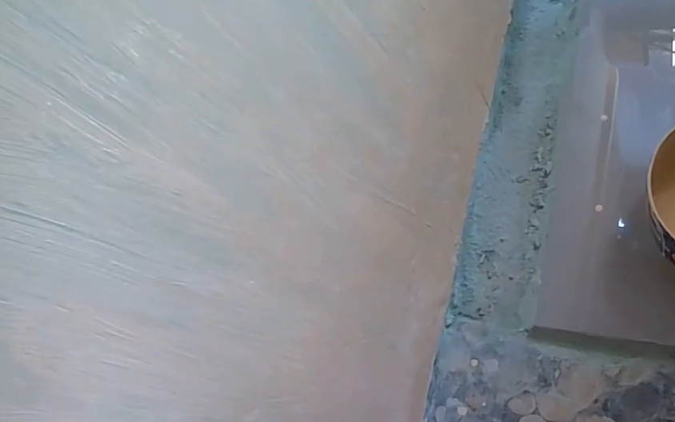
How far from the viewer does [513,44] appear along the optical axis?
0.738 metres

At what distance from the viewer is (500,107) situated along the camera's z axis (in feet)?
2.295

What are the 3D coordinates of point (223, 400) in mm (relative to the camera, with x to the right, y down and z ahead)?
(-88, 128, 328)

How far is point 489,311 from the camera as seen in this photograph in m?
0.594

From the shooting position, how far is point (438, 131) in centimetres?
57.3

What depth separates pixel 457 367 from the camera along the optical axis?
586 millimetres

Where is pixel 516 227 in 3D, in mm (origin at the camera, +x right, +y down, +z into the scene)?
(236, 20, 620)

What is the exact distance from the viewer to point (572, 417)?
48.7 cm

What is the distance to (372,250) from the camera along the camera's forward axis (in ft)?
1.556

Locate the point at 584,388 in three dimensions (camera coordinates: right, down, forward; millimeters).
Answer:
(284, 207, 493)

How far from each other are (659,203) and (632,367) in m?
0.222

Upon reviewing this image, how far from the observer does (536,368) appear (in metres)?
0.534

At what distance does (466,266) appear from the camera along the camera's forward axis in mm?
636
